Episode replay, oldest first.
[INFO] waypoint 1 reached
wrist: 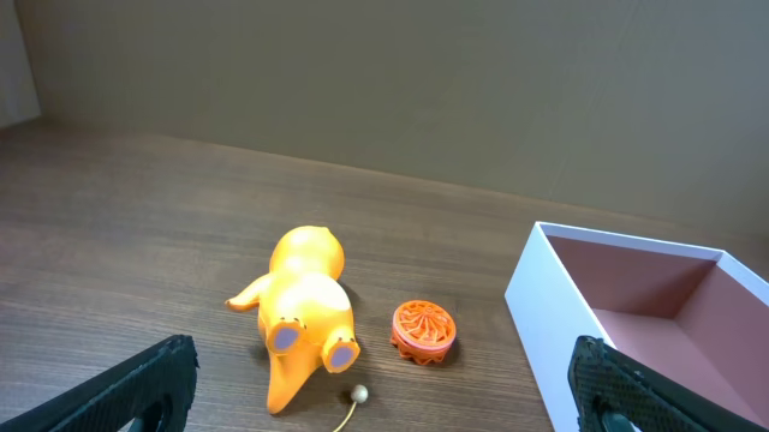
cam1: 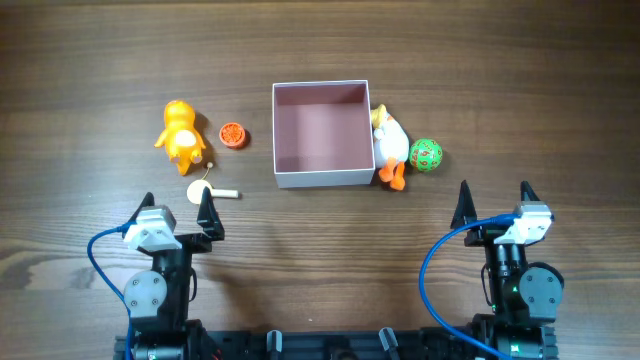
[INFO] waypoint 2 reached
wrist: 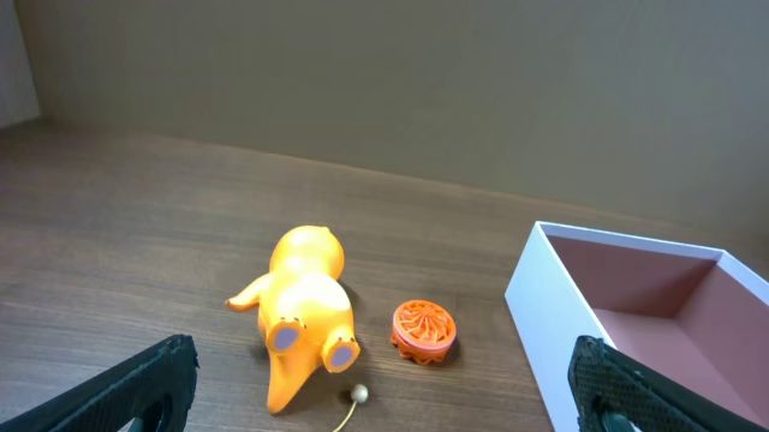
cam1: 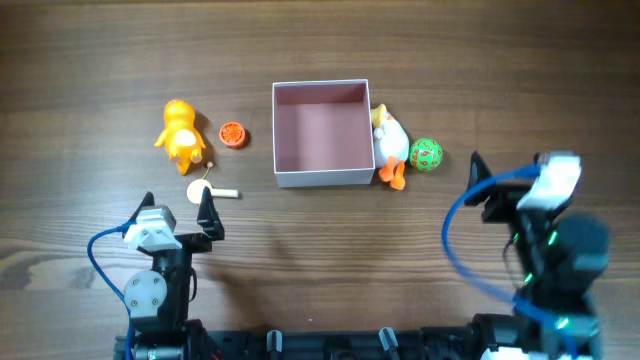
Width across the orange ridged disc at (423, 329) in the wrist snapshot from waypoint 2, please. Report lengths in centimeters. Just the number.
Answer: 5.1
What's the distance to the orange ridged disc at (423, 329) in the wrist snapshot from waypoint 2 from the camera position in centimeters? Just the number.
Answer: 30.9
